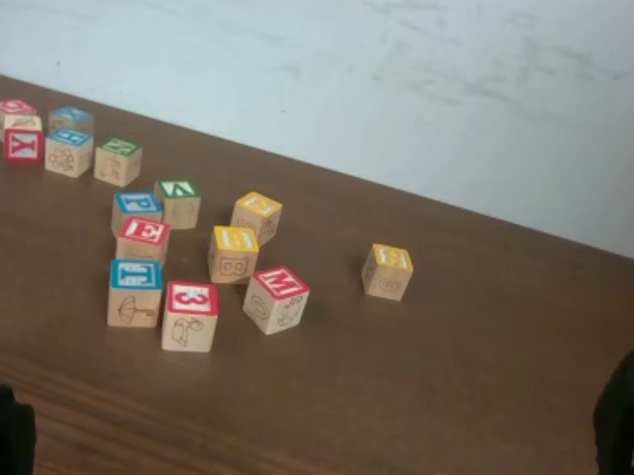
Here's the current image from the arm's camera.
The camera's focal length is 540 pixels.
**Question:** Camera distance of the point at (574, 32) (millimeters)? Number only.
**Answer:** 536

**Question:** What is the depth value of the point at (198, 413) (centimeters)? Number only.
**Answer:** 29.7

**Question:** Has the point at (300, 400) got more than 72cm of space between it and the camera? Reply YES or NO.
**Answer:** NO

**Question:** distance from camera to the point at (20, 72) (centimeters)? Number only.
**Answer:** 61.1

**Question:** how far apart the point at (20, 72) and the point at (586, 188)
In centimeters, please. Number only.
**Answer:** 65.9

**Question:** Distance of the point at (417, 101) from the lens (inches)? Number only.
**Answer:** 23.0

